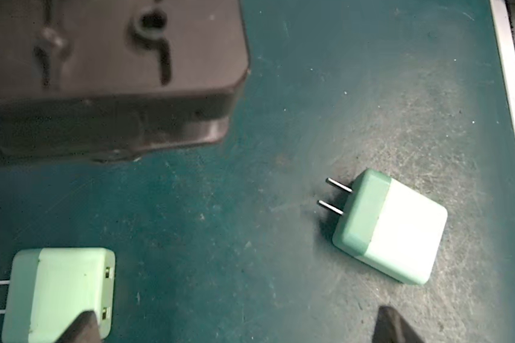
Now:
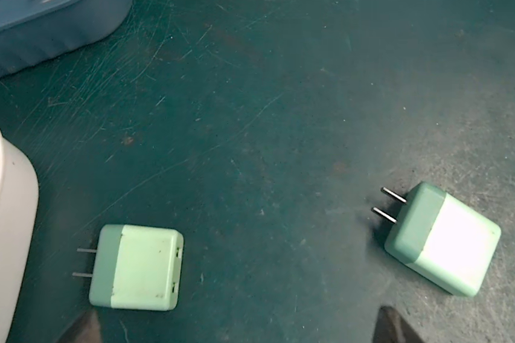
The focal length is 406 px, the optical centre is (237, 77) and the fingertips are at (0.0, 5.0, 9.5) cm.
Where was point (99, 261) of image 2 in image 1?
[13, 294]
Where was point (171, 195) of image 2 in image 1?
[98, 208]
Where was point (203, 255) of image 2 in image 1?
[138, 272]
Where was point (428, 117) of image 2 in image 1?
[369, 100]
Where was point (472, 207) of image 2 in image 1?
[417, 190]
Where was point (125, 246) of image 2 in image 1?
[44, 273]
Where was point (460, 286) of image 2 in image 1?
[410, 274]
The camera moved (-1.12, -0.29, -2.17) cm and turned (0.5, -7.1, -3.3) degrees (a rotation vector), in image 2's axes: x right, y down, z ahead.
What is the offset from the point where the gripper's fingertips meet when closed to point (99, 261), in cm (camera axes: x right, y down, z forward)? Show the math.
Same point in image 1: (13, 294)
Lens distortion: small
Without the rotation = (13, 294) rotated by (-0.5, 7.1, 3.3) degrees = (63, 274)
Parallax in x = 63 - 99 = -36 px
Pixels from centre = 63 - 237 = -174 px
Depth = (focal length · move right - pixels from centre · move ahead) / parallax = (406 · (-1.12) - (-174) · (-2.17)) / (-36) = (-454.72 - 377.58) / (-36) = -832.3 / (-36) = 23.1 cm
Right of the camera ≈ -7.8 cm
Down from the camera ≈ 9.7 cm
From the fingertips = (right, down, depth) - fingertips = (-7.8, 9.7, 23.1) - (0.0, 5.0, 9.5) = (-7.8, 4.7, 13.6) cm
Between the fingers? no
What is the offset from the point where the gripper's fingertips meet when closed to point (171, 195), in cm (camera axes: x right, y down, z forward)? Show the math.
Same point in image 1: (98, 208)
Lens distortion: small
Without the rotation = (98, 208) rotated by (-0.5, 7.1, 3.3) degrees = (145, 201)
Parallax in x = 145 - 171 = -26 px
Pixels from centre = 145 - 237 = -92 px
Depth = (focal length · move right - pixels from centre · move ahead) / parallax = (406 · (-1.12) - (-92) · (-2.17)) / (-26) = (-454.72 - 199.64) / (-26) = -654.36 / (-26) = 25.2 cm
Right of the camera ≈ -4.1 cm
Down from the camera ≈ 6.8 cm
From the fingertips = (right, down, depth) - fingertips = (-4.1, 6.8, 25.2) - (0.0, 5.0, 9.5) = (-4.1, 1.8, 15.7) cm
Between the fingers? no
